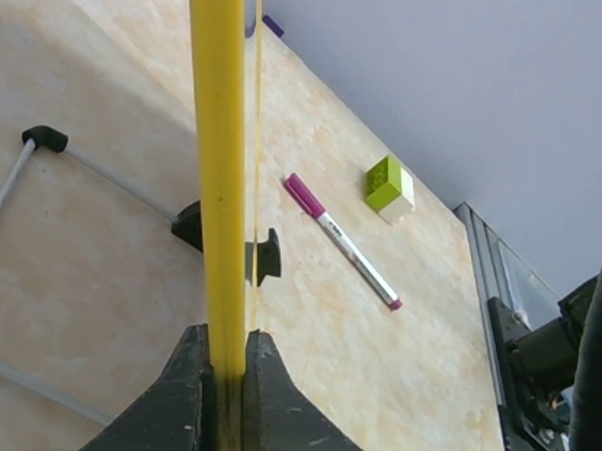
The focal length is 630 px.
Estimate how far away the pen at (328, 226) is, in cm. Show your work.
Physical span ≈ 14.2 cm
Opposite edges: (287, 178), (398, 307)
Span in pixels = √((398 - 287)² + (307 - 178)²) = 170 px
Depth = focal length · physical span / span in pixels = 630 · 14.2 / 170 = 52.6 cm
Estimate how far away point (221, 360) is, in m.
0.115
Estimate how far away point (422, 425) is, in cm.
44.9
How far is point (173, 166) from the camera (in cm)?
42.2
